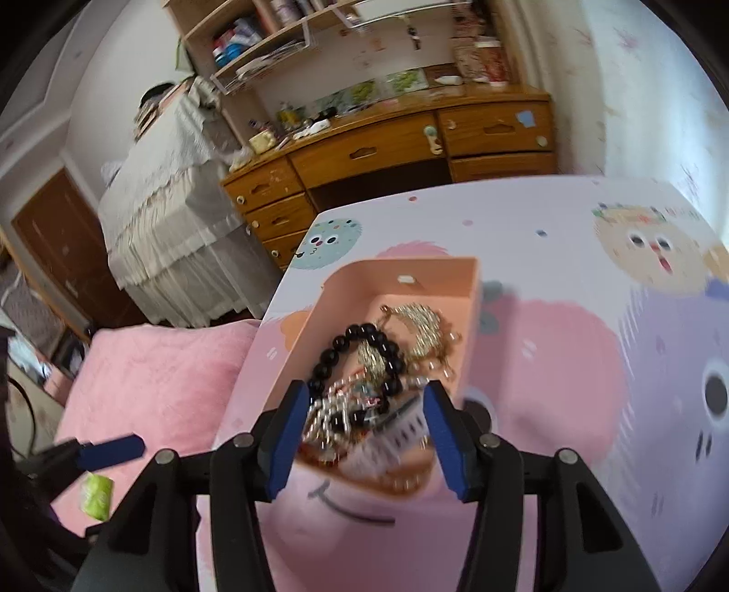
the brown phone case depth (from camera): Not in view
